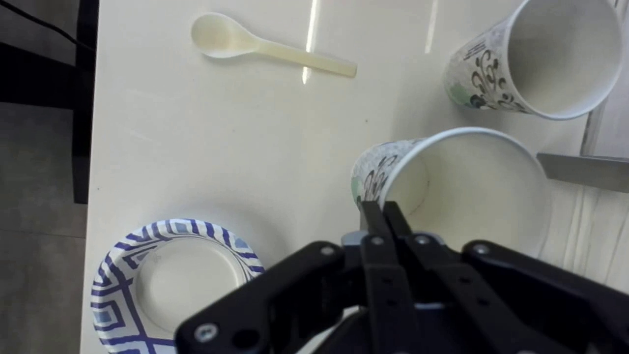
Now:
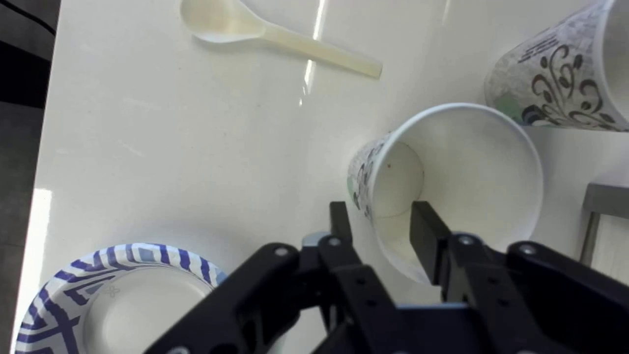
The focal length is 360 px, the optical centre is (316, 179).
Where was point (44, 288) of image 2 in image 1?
[108, 255]
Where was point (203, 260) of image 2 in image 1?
[224, 230]
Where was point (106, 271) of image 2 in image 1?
[152, 241]
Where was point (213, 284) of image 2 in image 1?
[233, 248]
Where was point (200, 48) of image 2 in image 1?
[209, 63]
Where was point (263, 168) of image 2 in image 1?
[265, 156]
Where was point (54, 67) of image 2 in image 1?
[97, 86]
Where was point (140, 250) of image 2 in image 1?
[176, 224]
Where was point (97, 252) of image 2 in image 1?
[144, 227]
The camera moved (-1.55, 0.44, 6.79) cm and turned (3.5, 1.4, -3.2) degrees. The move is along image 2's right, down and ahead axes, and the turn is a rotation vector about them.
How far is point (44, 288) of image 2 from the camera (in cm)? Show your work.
Same point in image 1: (108, 255)
Lens distortion: small
Without the rotation = (108, 255) rotated by (-3.5, -1.4, 3.2) degrees = (88, 267)
Shift in x = 88 - 44 = 44 px
Pixels from centre = 88 - 316 = -228 px
Depth = (focal length × move right - pixels from centre × move ahead) / shift = (360 × (-1.55) - (-228) × 6.79) / 44 = (-558 - (-1548.12)) / 44 = 990.12 / 44 = 22.5 cm
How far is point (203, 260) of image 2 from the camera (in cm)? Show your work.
Same point in image 1: (224, 230)
Lens distortion: small
Without the rotation = (224, 230) rotated by (-3.5, -1.4, 3.2) degrees = (210, 247)
Shift in y = 247 - 260 = -13 px
Pixels from centre = 247 - 179 = 68 px
Depth = (focal length × move down - pixels from centre × move ahead) / shift = (360 × 0.44 - 68 × 6.79) / (-13) = (158.4 - 461.72) / (-13) = -303.32 / (-13) = 23.3 cm
